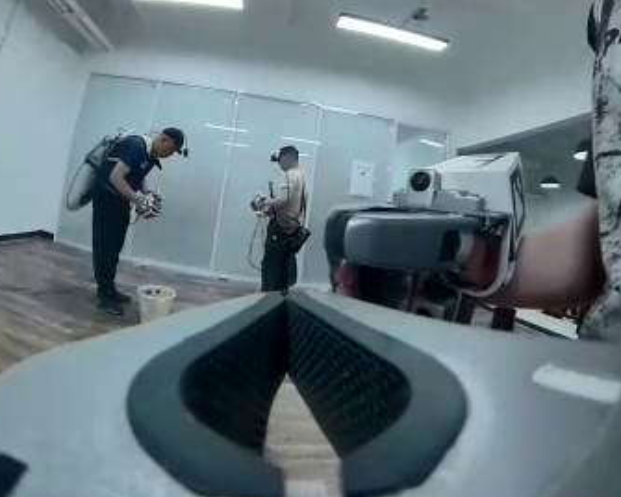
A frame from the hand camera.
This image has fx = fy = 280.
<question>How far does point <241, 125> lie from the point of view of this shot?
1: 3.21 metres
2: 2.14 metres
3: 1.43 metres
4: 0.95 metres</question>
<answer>1</answer>
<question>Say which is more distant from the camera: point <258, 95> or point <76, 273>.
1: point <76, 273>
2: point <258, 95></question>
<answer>2</answer>
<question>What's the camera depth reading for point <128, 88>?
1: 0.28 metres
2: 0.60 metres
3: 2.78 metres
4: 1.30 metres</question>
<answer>3</answer>
